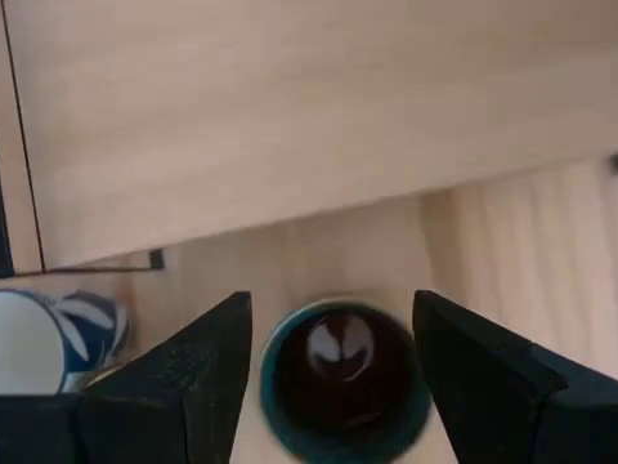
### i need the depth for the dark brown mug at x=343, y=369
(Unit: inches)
roughly 12.9 inches

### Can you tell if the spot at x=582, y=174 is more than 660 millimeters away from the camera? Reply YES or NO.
NO

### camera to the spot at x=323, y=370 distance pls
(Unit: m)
roughly 0.330 meters

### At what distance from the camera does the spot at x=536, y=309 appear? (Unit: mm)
roughly 336 millimeters

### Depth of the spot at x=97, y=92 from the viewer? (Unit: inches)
roughly 8.3 inches

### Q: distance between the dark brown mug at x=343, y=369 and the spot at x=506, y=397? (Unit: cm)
roughly 27.2 centimeters

